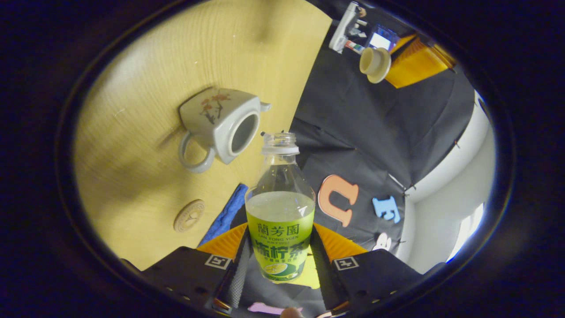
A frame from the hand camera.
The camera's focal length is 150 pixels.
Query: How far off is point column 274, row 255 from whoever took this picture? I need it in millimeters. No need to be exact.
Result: about 98 mm
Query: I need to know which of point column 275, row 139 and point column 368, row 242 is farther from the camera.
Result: point column 368, row 242
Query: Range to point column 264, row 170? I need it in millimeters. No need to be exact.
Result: about 112 mm
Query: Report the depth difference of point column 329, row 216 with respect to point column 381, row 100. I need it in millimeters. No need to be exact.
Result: about -116 mm
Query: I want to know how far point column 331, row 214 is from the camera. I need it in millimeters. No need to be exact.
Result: about 717 mm
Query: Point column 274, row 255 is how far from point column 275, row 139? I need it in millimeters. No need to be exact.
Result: about 112 mm
